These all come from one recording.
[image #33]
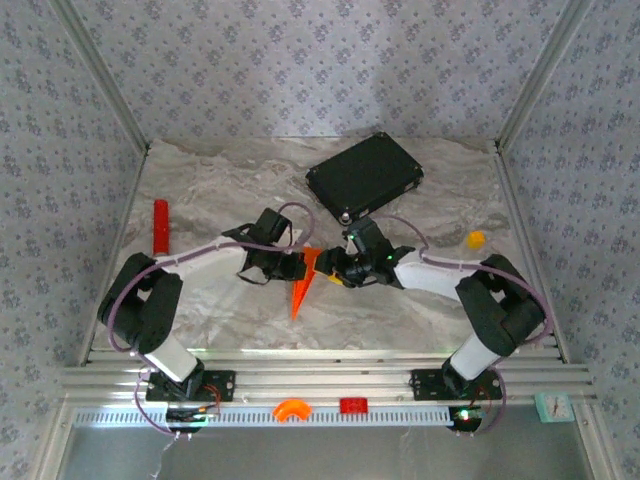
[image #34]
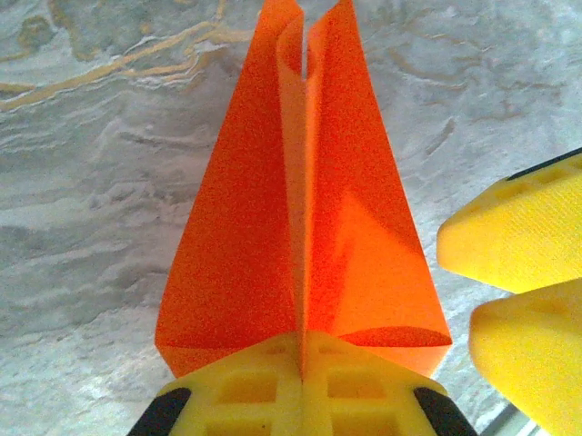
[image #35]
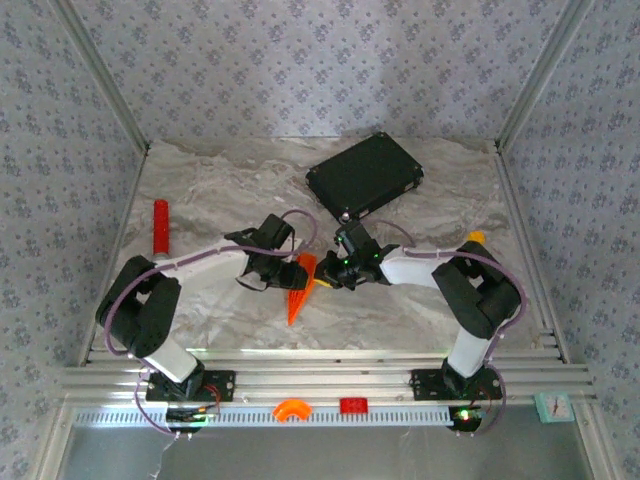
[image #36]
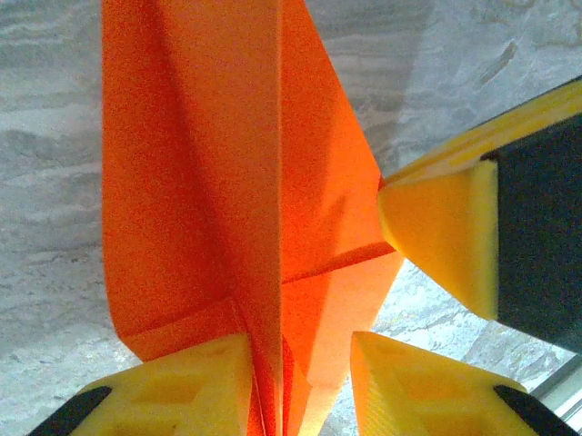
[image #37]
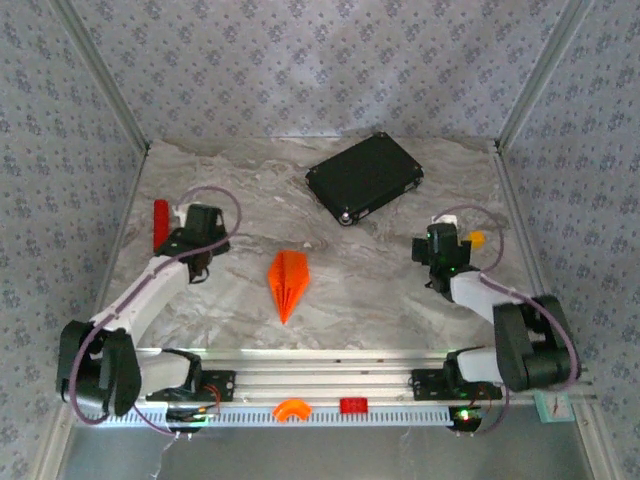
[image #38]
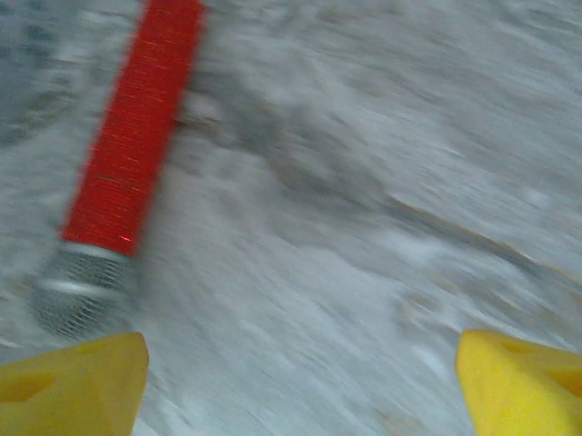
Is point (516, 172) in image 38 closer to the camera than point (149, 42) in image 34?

Nope.

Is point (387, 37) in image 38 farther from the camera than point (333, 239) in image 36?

Yep.

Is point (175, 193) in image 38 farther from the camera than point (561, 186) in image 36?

Yep.

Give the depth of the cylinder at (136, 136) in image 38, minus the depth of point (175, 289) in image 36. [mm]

102 mm.

